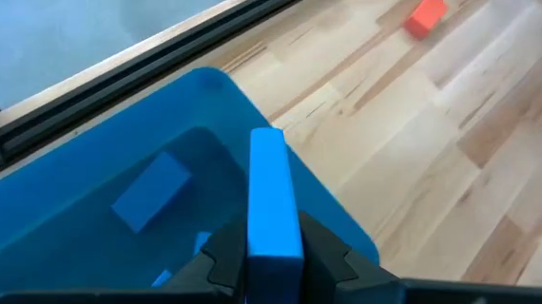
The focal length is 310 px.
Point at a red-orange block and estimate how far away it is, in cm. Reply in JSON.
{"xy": [426, 16], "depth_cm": 37.4}
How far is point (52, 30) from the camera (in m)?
1.101
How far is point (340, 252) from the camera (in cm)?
7.5
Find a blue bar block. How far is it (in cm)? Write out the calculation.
Location: (270, 204)
Edges: (247, 220), (298, 220)
Apparent span = 298 − 247 = 51 px
Physical span ≈ 1.4 cm
Depth = focal length × physical span ÷ apparent span = 310 × 1.4 ÷ 51 = 8.5 cm
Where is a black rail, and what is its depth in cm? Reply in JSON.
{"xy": [124, 66], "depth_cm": 27.1}
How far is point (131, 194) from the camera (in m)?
0.241
